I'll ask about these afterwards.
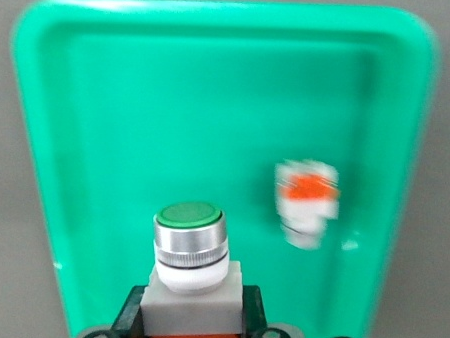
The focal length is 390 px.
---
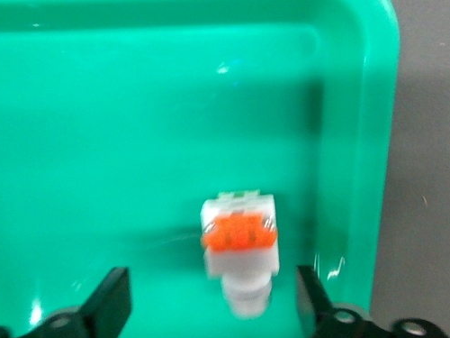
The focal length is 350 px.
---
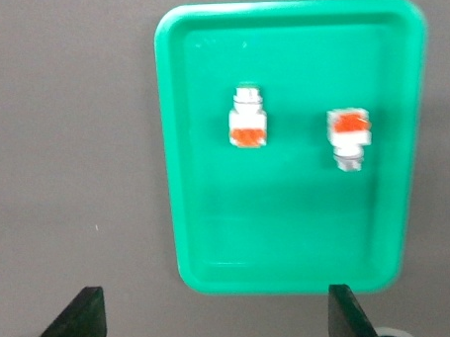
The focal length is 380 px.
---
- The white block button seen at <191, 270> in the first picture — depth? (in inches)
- 5.2 inches
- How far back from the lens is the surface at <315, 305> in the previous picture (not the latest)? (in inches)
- 4.7 inches
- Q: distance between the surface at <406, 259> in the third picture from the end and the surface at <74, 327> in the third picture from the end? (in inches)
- 11.8 inches
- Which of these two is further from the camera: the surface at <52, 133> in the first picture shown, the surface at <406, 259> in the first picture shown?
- the surface at <406, 259> in the first picture shown
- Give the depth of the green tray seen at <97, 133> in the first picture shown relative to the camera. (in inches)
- 11.5 inches
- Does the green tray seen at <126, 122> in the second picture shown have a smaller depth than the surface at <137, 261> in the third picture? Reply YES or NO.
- YES
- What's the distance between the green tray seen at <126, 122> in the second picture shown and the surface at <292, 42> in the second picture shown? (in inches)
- 3.6 inches
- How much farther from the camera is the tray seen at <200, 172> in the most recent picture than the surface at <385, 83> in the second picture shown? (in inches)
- 12.4 inches
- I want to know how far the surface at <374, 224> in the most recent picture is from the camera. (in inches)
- 18.0 inches
